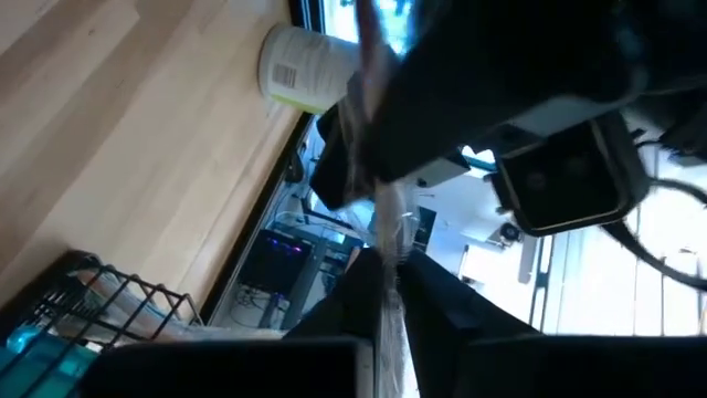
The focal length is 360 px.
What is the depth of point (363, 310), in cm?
6.7
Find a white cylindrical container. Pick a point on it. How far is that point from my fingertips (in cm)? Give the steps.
Where the fingertips would meet: at (396, 259), depth ≈ 10.9 cm
White cylindrical container: at (307, 65), depth ≈ 44.4 cm
Ahead = object depth − fingertip depth = 44.4 − 10.9 = 33.5 cm
Right of the fingertips ≈ -7.8 cm
Down from the fingertips ≈ -18.4 cm
Total distance = √(ahead² + right² + down²) = √(33.5² + (-7.8)² + (-18.4)²) = 39.0 cm
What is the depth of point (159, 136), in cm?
32.6
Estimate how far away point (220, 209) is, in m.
0.48
